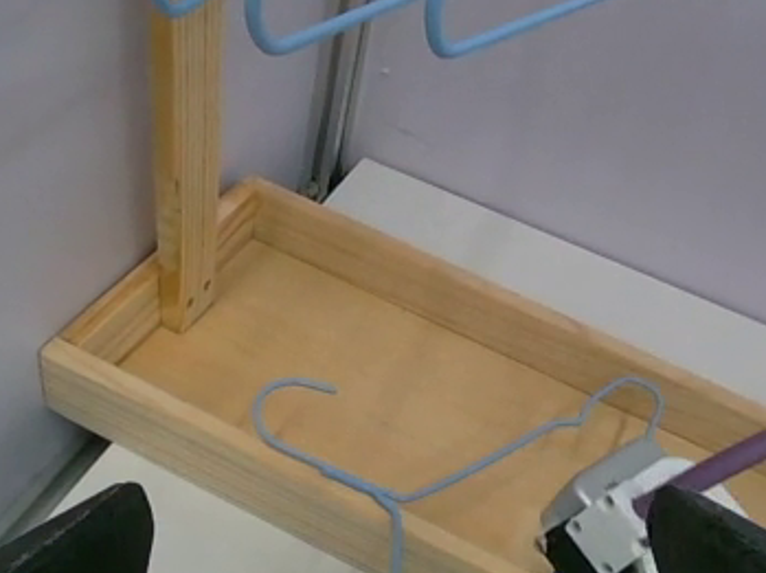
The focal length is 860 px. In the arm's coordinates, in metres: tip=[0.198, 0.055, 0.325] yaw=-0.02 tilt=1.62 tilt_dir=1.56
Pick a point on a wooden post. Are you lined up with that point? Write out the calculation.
Wooden post: at (187, 42)
Where the gripper would land, going straight down: below the image
Offset right in the image ≈ -0.102 m
Offset up in the image ≈ 0.345 m
Image right, in the arm's axes = (cos(yaw), sin(yaw)) = (cos(-0.02), sin(-0.02)) = (1.000, -0.020)
Image up, in the arm's axes = (-sin(yaw), cos(yaw)) = (0.020, 1.000)
Move = offset right * image right + offset up * image up = -0.102 * (1.000, -0.020) + 0.345 * (0.020, 1.000) = (-0.095, 0.347) m
Target = tip + move = (0.198, 0.055) + (-0.095, 0.347) = (0.103, 0.402) m
Distance to move = sqrt((-0.095)^2 + 0.347^2) = 0.360 m
Lined up (within 0.02 m)? 0.360 >= 0.02, so no
